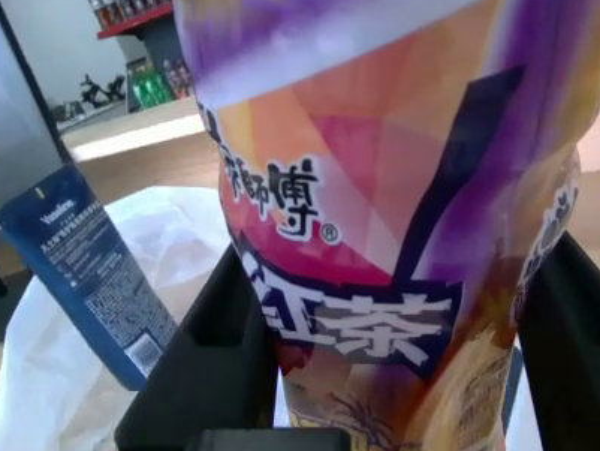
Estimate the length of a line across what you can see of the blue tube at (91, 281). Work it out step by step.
Actual size: about 6.1 cm
Opposite edges: (61, 305), (128, 252)
Size in pixels = sqrt((128 - 61)^2 + (305 - 252)^2) = 85 px
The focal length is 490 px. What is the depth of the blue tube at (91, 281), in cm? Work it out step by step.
Depth = focal length * actual size / size in pixels = 490 * 6.1 / 85 = 35.2 cm
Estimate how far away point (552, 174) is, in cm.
7.0
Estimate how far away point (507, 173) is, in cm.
6.5
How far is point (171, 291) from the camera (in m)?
0.481
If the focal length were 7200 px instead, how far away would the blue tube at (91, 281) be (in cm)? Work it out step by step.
Depth = focal length * actual size / size in pixels = 7200 * 6.1 / 85 = 516.7 cm
